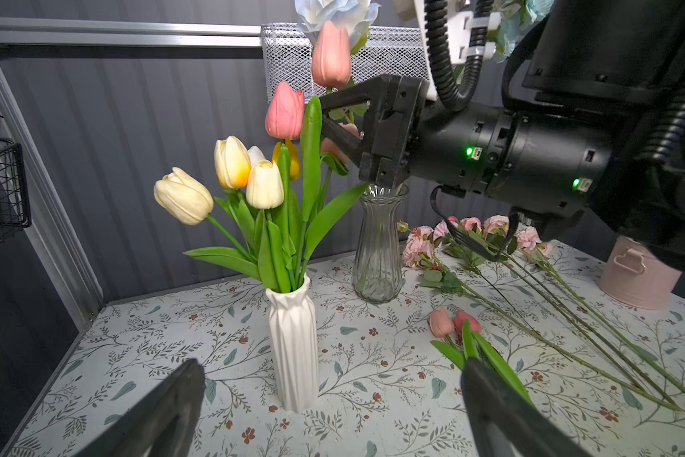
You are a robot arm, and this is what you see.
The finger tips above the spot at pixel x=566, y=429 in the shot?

Yes

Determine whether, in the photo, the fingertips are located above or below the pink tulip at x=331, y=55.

Below

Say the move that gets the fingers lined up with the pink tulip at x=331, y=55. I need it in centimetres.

Right by 0.1cm, up by 10.4cm

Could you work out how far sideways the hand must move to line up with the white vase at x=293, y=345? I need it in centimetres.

Left by 4.2cm

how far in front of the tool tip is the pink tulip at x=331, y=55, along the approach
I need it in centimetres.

About 18.8cm

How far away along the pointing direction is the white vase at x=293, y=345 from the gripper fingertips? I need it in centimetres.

About 14.9cm

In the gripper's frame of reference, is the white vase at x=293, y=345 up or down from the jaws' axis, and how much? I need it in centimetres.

Down by 16.9cm

